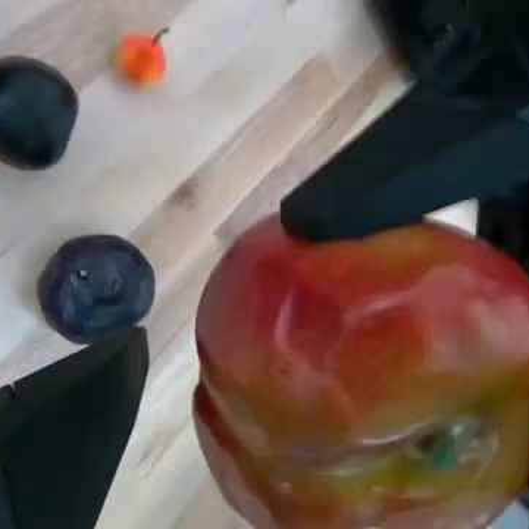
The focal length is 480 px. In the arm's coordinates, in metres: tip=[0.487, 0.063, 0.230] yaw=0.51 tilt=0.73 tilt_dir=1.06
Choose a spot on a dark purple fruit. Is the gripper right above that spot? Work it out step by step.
Dark purple fruit: at (97, 278)
Going straight down, the gripper lands at: (82, 299)
Gap right in the picture ≈ 0.008 m
Gap up in the picture ≈ 0.012 m
Picture right, in the arm's axes = (cos(yaw), sin(yaw)) = (cos(0.51), sin(0.51)) = (0.873, 0.488)
Picture up, in the arm's axes = (-sin(yaw), cos(yaw)) = (-0.488, 0.873)
Move = gap right × picture right + gap up × picture up = 0.008 × (0.873, 0.488) + 0.012 × (-0.488, 0.873) = (0.001, 0.014) m
Target = tip + move = (0.487, 0.063) + (0.001, 0.014) = (0.488, 0.077) m
Length of the move = √(0.001² + 0.014²) = 0.014 m
Lined up (within 0.02 m)? 0.014 < 0.02, so yes
